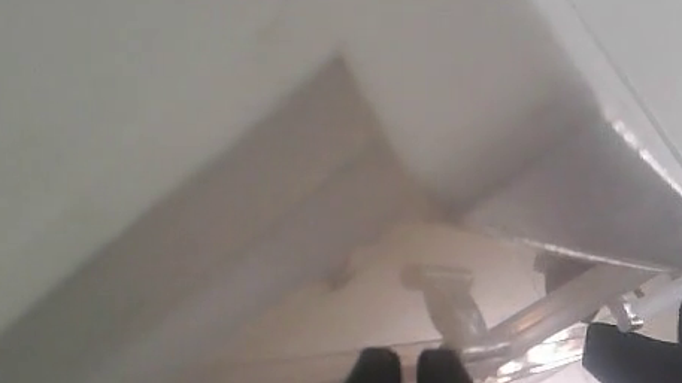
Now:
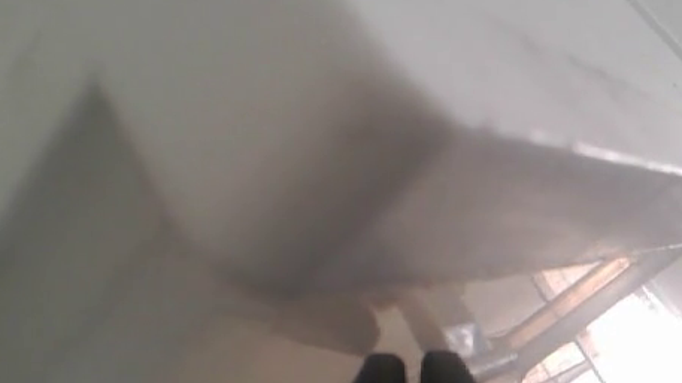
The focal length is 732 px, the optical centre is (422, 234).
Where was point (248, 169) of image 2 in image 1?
[437, 126]
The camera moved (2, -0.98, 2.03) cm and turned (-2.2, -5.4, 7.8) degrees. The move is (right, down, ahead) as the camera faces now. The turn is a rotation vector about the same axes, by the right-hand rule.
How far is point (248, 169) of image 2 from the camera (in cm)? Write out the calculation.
Same point in image 1: (437, 126)
Lens distortion: small
Corrected for the turn = (437, 126) rotated by (2.2, 5.4, -7.8) degrees = (490, 91)
Shift in x = 490 - 248 = 242 px
Pixels from centre = 490 - 422 = 68 px
Depth = (focal length * move right - pixels from centre * move ahead) / shift = (732 * 2 - 68 * 2.03) / 242 = (1464 - 138.04) / 242 = 1325.96 / 242 = 5.5 cm
